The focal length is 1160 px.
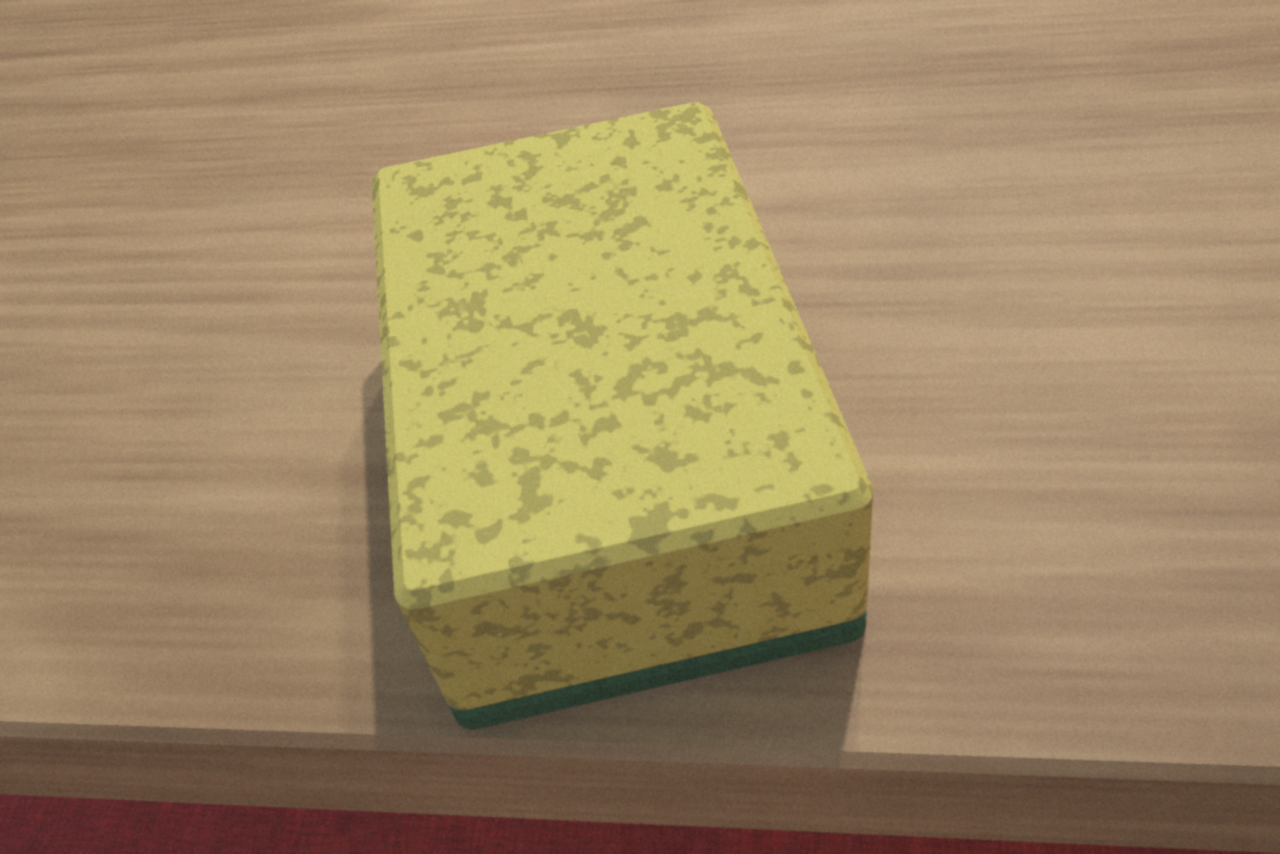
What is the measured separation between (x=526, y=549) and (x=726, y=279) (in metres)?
0.06

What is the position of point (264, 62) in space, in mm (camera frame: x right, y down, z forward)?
(-115, -112, 355)

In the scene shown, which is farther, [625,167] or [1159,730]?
[625,167]

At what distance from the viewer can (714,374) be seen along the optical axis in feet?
0.62

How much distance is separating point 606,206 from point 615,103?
10.7 centimetres

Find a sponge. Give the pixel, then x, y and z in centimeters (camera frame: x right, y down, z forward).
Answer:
(605, 422), at (-0.5, -0.1, 18.5)

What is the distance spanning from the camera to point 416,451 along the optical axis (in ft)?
0.61

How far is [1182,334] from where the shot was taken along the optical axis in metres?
0.24

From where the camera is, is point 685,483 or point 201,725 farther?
point 201,725

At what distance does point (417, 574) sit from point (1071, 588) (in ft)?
0.37

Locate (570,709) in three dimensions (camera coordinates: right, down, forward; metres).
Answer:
(-0.012, 0.048, 0.197)

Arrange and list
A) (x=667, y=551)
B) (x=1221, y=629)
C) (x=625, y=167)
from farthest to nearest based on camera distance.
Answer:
(x=625, y=167) > (x=1221, y=629) > (x=667, y=551)

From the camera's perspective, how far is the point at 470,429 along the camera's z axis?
0.614 feet

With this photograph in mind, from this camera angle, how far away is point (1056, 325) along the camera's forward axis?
0.796ft

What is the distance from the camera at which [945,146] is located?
28.8 centimetres

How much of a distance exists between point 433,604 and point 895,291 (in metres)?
0.14

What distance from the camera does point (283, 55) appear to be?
1.170 ft

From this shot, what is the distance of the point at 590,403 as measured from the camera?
0.616 ft
